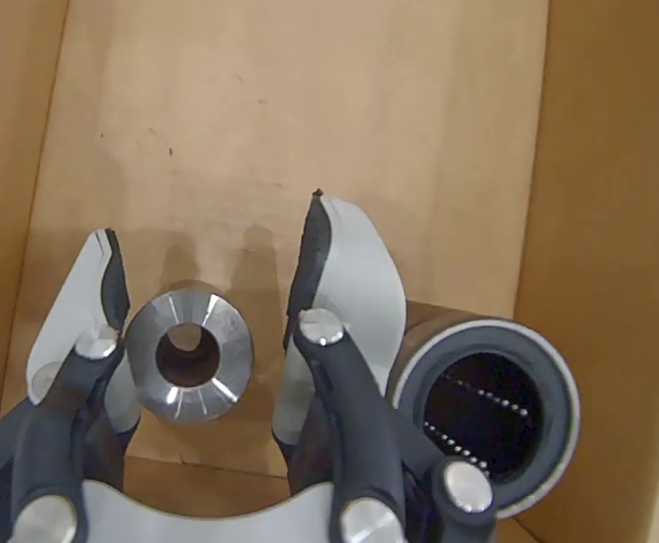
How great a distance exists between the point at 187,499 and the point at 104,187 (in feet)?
0.392

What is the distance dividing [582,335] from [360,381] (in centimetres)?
12.3

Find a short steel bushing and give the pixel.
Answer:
[191,356]

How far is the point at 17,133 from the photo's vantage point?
0.405ft

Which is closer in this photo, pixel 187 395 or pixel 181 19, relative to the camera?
pixel 187 395

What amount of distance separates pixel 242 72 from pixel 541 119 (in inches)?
5.09

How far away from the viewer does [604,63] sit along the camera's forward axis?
0.175 m

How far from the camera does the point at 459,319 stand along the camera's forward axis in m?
0.124

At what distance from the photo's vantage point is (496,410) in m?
0.135

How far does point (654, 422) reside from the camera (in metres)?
0.149

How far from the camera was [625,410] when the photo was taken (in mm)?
157

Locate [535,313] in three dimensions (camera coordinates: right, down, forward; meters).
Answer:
(0.081, 0.017, 0.195)

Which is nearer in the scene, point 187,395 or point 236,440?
point 187,395

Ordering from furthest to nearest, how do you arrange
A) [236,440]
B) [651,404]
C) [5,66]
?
[236,440], [651,404], [5,66]

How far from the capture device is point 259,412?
0.177m

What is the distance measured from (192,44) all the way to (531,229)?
16.0 cm

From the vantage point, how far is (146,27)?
154 millimetres

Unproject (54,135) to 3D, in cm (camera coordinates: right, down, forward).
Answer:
(-10.6, -5.2, 14.7)
